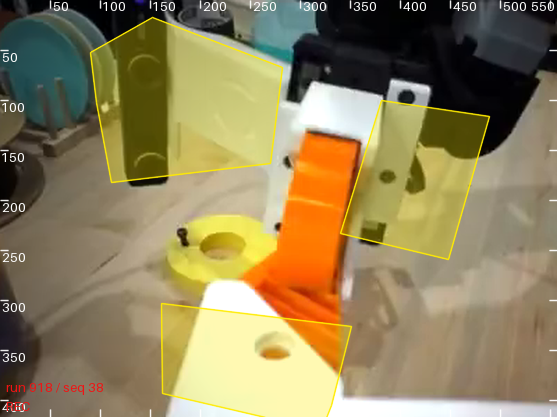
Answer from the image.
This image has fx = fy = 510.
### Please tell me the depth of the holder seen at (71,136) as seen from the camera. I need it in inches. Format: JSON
{"result_in": 23.2}

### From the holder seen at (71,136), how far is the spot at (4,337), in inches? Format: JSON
{"result_in": 13.0}

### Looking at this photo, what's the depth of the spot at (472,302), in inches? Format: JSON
{"result_in": 15.4}

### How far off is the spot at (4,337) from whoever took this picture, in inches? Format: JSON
{"result_in": 12.0}

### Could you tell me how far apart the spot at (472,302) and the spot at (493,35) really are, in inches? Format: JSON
{"result_in": 8.5}

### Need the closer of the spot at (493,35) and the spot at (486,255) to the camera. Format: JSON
{"result": "spot at (493,35)"}

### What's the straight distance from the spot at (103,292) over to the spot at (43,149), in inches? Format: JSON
{"result_in": 9.6}

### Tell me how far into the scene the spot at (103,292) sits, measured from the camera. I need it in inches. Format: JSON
{"result_in": 15.9}

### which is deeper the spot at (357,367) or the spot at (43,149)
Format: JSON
{"result": "spot at (43,149)"}

